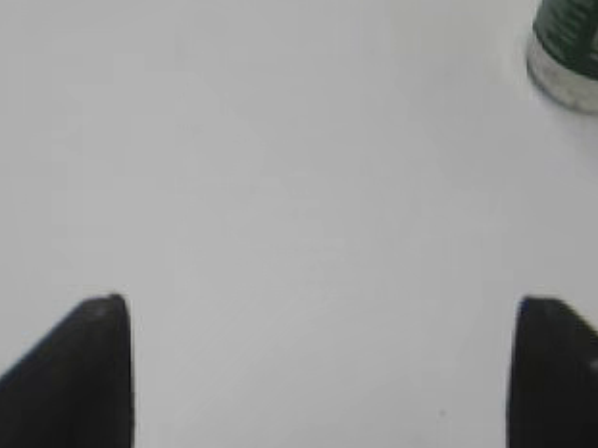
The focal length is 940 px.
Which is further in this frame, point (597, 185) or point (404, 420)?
point (597, 185)

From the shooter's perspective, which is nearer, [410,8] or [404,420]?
[404,420]

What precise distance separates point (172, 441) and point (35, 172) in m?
0.12

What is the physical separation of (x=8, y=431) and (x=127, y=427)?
0.03 m

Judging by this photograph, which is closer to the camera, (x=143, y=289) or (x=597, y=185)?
(x=143, y=289)

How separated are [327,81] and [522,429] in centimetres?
31.5

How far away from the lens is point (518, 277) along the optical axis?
0.38 m

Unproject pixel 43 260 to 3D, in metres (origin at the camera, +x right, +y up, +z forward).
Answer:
(-0.098, -0.014, 0.369)

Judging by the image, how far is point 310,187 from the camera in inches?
15.42

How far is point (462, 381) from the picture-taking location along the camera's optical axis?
0.36 meters

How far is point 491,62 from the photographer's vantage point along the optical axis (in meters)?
0.43

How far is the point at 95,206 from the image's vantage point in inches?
15.02

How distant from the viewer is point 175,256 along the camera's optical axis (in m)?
0.37

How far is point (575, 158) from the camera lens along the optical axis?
406 mm

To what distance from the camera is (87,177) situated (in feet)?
1.27

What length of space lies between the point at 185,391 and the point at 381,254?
3.64 inches

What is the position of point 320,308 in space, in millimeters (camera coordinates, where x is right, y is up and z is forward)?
(8, -32, 366)

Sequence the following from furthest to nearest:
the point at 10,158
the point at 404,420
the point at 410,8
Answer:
the point at 410,8, the point at 10,158, the point at 404,420

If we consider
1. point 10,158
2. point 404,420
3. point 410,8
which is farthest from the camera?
point 410,8

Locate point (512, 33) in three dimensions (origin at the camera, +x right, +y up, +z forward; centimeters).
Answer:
(10.0, 8.9, 43.8)

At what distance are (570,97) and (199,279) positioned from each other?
0.18 metres

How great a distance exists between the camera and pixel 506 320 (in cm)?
36.9

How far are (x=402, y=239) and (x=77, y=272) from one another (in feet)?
0.42
